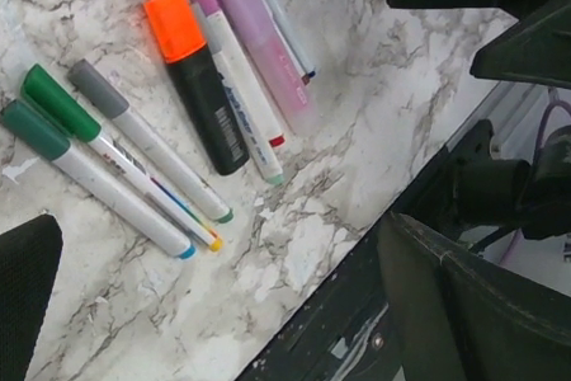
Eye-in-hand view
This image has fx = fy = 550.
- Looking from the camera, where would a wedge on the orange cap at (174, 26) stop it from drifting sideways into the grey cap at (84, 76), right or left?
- left
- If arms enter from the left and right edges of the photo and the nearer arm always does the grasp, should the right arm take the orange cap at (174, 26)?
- no
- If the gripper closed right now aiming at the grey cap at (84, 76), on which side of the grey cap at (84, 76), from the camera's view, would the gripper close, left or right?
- right
